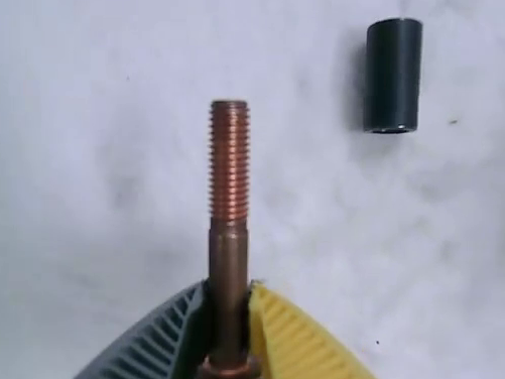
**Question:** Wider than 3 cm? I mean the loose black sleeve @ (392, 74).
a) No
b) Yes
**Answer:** a)

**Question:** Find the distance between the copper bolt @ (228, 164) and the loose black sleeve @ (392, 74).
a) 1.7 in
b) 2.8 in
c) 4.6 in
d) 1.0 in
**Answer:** b)

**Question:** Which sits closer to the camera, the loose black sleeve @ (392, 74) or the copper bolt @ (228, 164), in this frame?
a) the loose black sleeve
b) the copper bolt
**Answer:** b)

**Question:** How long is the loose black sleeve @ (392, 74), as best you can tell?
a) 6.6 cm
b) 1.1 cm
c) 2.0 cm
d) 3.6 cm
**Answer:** d)

